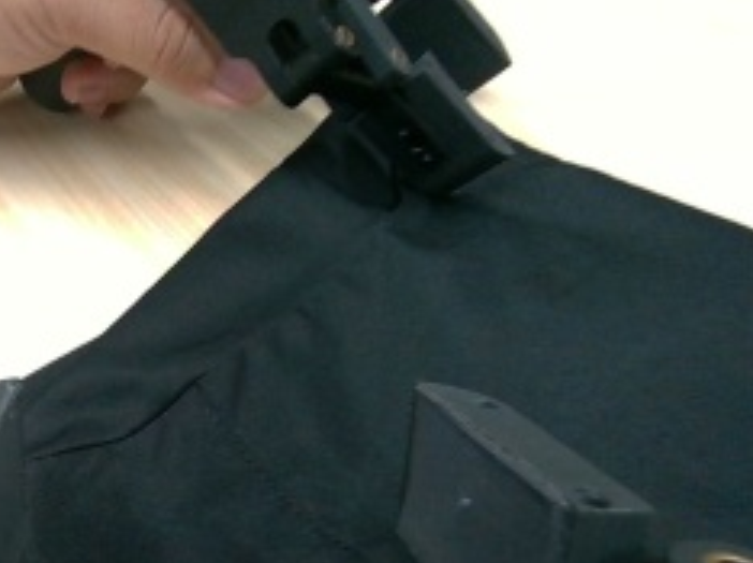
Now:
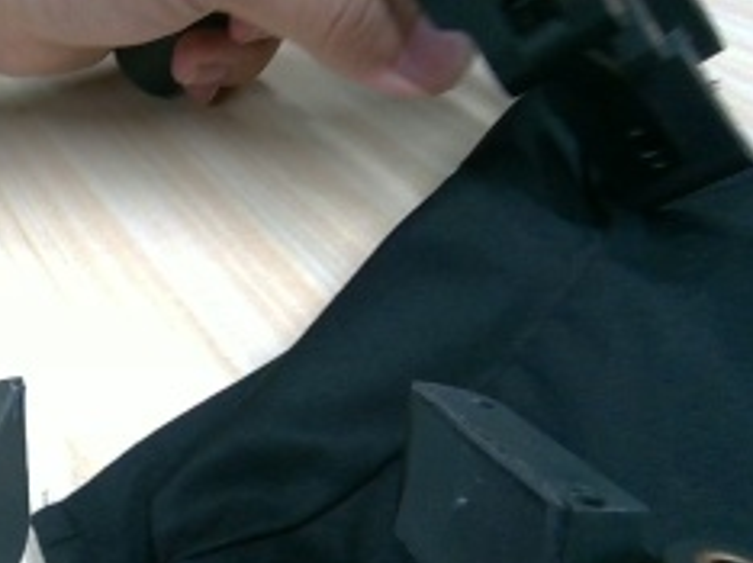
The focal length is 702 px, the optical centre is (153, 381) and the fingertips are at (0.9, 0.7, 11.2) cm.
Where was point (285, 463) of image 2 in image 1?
[116, 391]
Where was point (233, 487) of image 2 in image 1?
[76, 412]
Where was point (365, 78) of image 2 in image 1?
[194, 95]
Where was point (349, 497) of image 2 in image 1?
[159, 416]
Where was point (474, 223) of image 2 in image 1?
[283, 207]
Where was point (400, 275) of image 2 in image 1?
[221, 249]
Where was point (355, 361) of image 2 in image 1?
[181, 316]
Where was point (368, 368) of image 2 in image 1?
[190, 321]
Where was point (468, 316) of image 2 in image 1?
[273, 279]
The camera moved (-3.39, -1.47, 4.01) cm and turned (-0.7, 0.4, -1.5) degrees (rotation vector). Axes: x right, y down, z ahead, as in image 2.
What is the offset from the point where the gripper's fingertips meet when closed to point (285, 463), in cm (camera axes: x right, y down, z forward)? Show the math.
In image 1: (116, 391)
Lens distortion: small
Without the rotation = (116, 391) rotated by (0.7, -0.4, 1.5) degrees = (111, 381)
Disparity in x = 111 - 285 = -174 px
Pixels from centre = 111 - 153 = -42 px
Depth = (focal length * move right - pixels from centre * move ahead) / disparity = (702 * (-3.39) - (-42) * 4.01) / (-174) = (-2379.78 - (-168.42)) / (-174) = -2211.36 / (-174) = 12.7 cm
Right of the camera = (x - centre x) * depth / focal length = (285 - 153) * 12.7 / 702 = 2.4 cm
Down from the camera = (y - centre y) * depth / focal length = (463 - 381) * 12.7 / 702 = 1.5 cm
Offset = (right, down, depth) - fingertips = (2.4, 1.5, 12.7) - (0.9, 0.7, 11.2) = (1.5, 0.8, 1.5) cm
Between the fingers? maybe
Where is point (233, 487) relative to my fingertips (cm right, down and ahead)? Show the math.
In image 1: (76, 412)
Lens distortion: small
Without the rotation = (76, 412) rotated by (0.7, -0.4, 1.5) degrees = (70, 401)
Disparity in x = 70 - 233 = -163 px
Pixels from centre = 70 - 153 = -83 px
Depth = (focal length * move right - pixels from centre * move ahead) / disparity = (702 * (-3.39) - (-83) * 4.01) / (-163) = (-2379.78 - (-332.83)) / (-163) = -2046.95 / (-163) = 12.6 cm
Right of the camera = (x - centre x) * depth / focal length = (233 - 153) * 12.6 / 702 = 1.4 cm
Down from the camera = (y - centre y) * depth / focal length = (487 - 381) * 12.6 / 702 = 1.9 cm
Offset = (right, down, depth) - fingertips = (1.4, 1.9, 12.6) - (0.9, 0.7, 11.2) = (0.5, 1.2, 1.4) cm
Between the fingers? maybe
